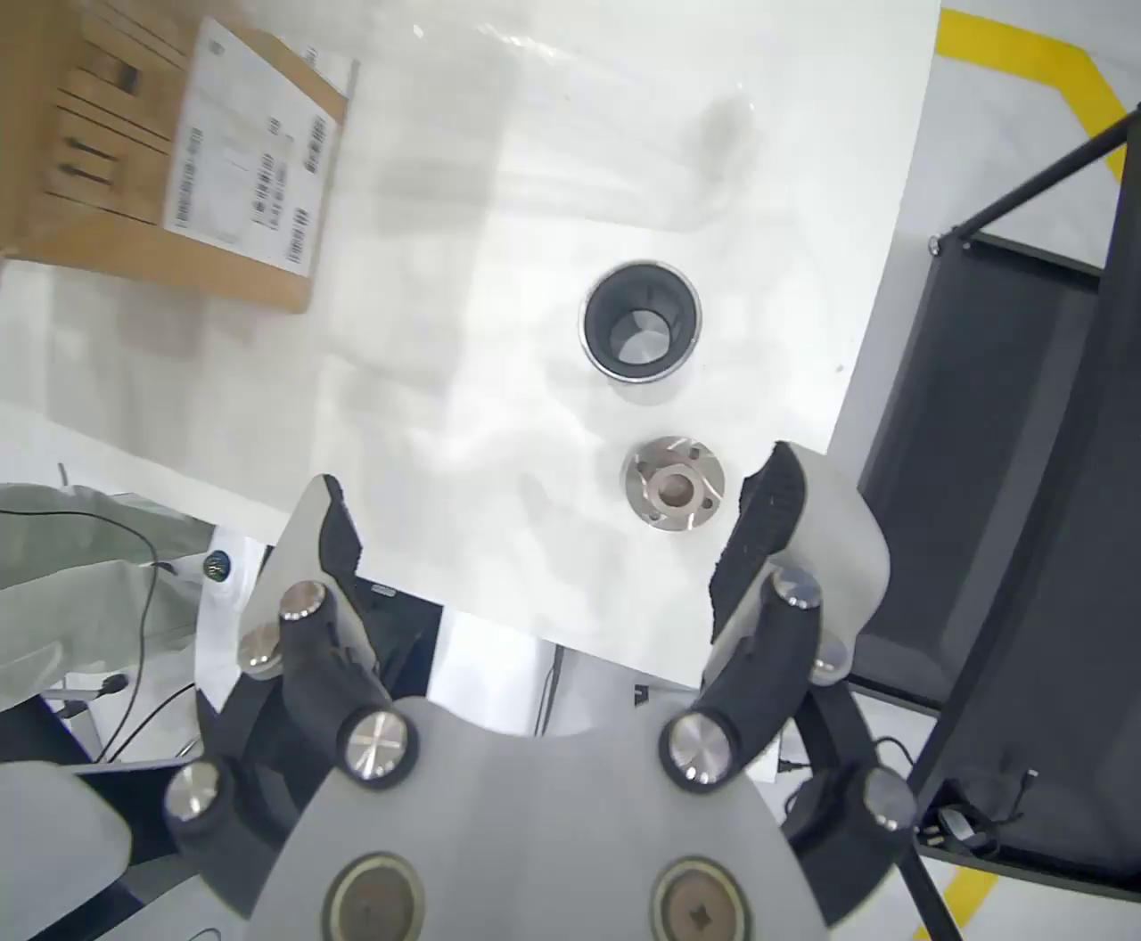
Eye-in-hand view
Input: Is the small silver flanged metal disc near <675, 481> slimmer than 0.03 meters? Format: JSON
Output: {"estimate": false}
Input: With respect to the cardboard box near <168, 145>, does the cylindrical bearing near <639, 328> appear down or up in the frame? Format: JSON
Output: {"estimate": "down"}
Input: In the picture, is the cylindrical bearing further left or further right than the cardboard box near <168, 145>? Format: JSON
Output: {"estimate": "right"}
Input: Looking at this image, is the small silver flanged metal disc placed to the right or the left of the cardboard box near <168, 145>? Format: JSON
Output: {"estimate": "right"}
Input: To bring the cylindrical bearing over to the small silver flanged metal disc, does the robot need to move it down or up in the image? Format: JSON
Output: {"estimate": "down"}
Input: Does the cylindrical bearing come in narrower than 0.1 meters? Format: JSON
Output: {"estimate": true}
